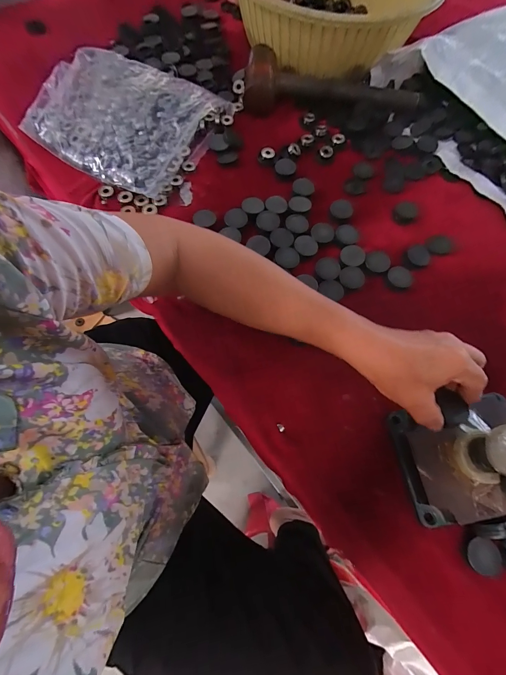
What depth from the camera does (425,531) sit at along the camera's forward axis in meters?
0.319

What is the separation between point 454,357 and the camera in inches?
10.29

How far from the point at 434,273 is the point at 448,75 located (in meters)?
0.299

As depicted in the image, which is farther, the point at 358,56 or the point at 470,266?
the point at 358,56

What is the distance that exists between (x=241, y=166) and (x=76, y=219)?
328 mm

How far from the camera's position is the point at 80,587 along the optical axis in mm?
228

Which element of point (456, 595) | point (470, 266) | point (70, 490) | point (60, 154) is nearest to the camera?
point (70, 490)

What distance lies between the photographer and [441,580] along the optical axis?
0.974ft

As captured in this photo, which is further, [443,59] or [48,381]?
[443,59]

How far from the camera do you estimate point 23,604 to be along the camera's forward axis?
19.1cm

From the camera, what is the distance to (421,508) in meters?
0.321

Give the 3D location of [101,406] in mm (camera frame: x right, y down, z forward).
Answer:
(-140, 64, 285)

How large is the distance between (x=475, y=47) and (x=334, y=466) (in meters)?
0.622

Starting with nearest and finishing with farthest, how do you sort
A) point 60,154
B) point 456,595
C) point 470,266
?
point 456,595 < point 470,266 < point 60,154

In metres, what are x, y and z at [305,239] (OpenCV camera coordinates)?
(0.072, -0.136, 0.428)

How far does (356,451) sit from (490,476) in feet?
0.408

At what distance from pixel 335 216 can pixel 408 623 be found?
46.2 cm

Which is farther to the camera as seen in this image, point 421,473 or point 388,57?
point 388,57

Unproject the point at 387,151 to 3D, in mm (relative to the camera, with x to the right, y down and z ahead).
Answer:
(219, -303, 504)

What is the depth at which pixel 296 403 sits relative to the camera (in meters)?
0.370

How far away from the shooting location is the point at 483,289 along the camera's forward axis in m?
0.417

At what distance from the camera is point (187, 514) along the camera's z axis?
16.85 inches

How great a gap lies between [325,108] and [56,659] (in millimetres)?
727
